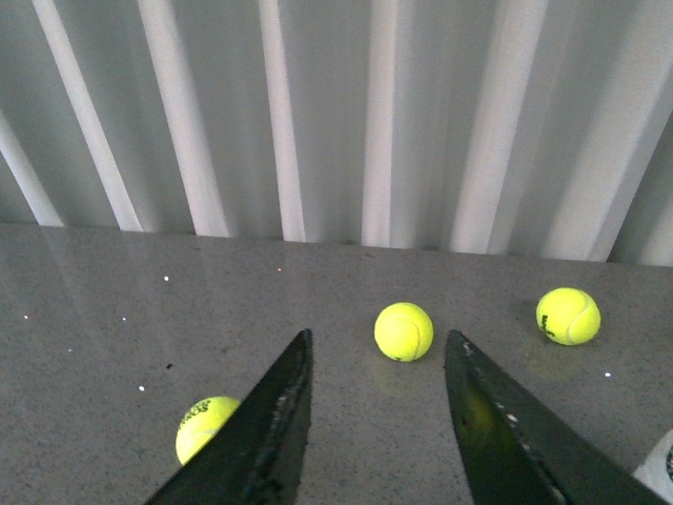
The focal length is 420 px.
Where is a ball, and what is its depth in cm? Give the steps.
Location: (403, 328)
Edges: (403, 302), (403, 361)
Size in pixels = 361 − 302 = 59 px
Real size ≈ 6.6 cm
Depth = focal length × real size ÷ size in pixels = 420 × 6.6 ÷ 59 = 47.0 cm
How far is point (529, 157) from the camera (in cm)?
57.9
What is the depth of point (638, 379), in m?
0.463
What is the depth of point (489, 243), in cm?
65.5
